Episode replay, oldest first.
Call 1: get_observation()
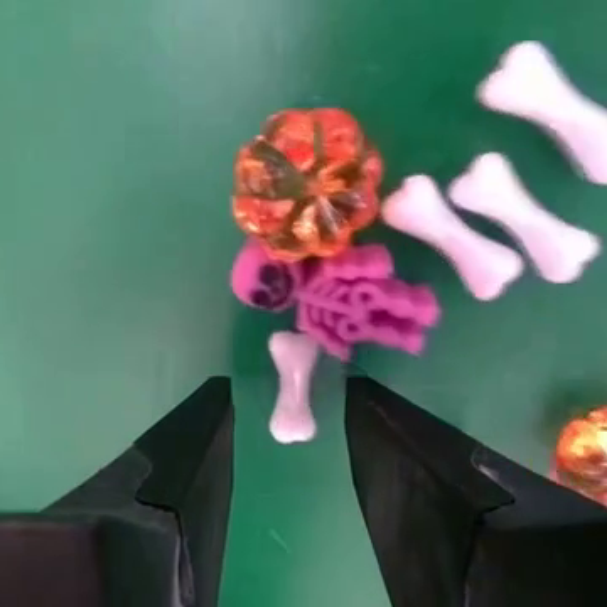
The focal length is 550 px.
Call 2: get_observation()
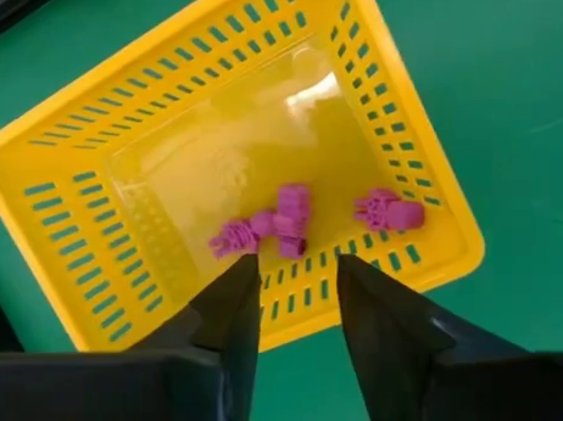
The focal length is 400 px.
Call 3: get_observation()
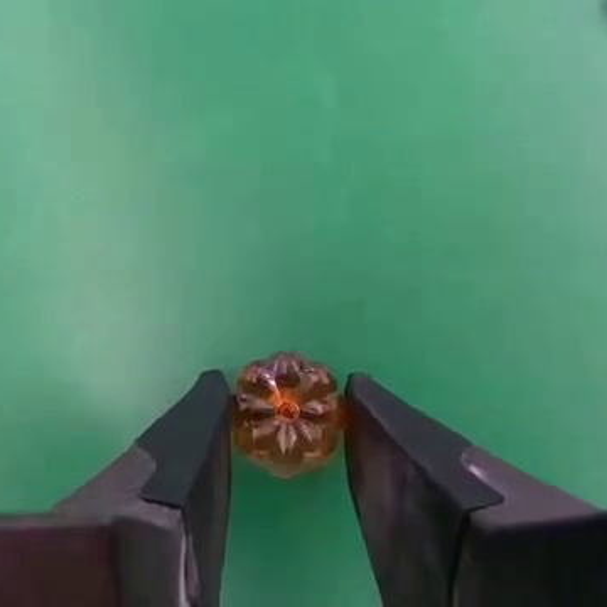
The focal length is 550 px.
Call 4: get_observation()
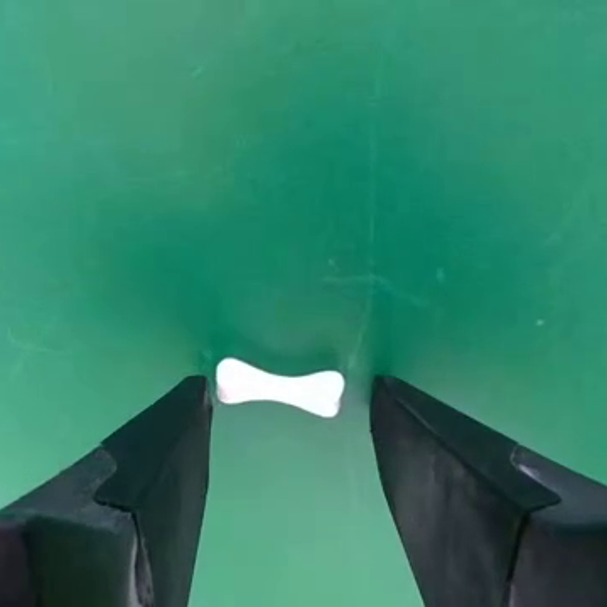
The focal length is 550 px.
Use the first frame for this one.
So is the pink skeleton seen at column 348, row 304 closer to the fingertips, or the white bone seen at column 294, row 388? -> the white bone
